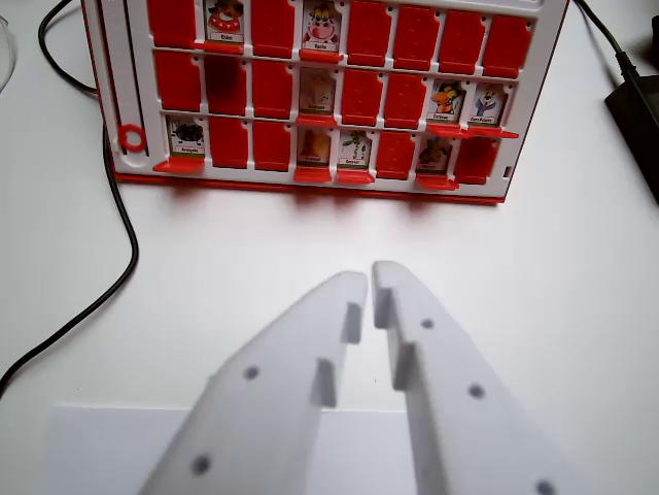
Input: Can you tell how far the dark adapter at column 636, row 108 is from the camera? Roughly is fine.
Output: about 328 millimeters
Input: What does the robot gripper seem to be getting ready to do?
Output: It seems to be getting ready to flip the panels on a character guessing game.
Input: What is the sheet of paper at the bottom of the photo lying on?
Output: The paper is lying on the white table surface.
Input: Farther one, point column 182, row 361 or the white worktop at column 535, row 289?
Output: the white worktop at column 535, row 289
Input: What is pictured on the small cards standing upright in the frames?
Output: Cartoon characters
